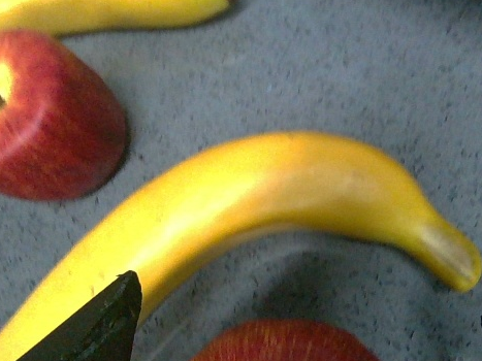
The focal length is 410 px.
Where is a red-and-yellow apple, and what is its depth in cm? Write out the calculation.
Pixel: (33, 124)
Edge pixels: (32, 31), (32, 198)
Span in pixels = 198 - 31 = 167 px
Physical span: about 6.6 cm
Depth = focal length * physical span / span in pixels = 410 * 6.6 / 167 = 16.2 cm
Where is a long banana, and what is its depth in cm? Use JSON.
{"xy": [251, 186], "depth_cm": 14.5}
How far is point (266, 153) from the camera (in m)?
0.149
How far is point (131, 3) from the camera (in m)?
0.205
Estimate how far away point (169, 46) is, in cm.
22.4
